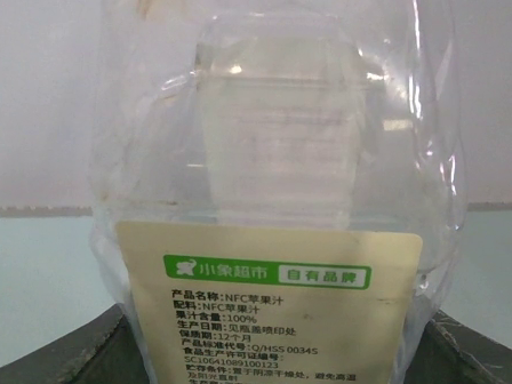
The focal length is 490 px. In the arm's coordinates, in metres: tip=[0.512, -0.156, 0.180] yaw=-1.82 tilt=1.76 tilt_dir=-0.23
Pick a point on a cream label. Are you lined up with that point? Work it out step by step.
Cream label: pixel (270, 338)
Where the gripper would land if lowered vertically: below the image
Offset right in the image ~ -0.005 m
Offset up in the image ~ -0.041 m, ignoring height (the point only appears above the landing spot because of the viewpoint)
Image right, in the arm's axes = (cos(yaw), sin(yaw)) = (cos(-1.82), sin(-1.82)) = (-0.247, -0.969)
Image up, in the arm's axes = (-sin(yaw), cos(yaw)) = (0.969, -0.247)
Move = offset right * image right + offset up * image up = -0.005 * (-0.247, -0.969) + (-0.041) * (0.969, -0.247) = (-0.038, 0.015) m
Goal = tip + move = (0.512, -0.156) + (-0.038, 0.015) = (0.474, -0.141) m
Distance to move = sqrt((-0.038)**2 + 0.015**2) = 0.041 m
Lined up (within 0.02 m)? 0.041 >= 0.02, so no
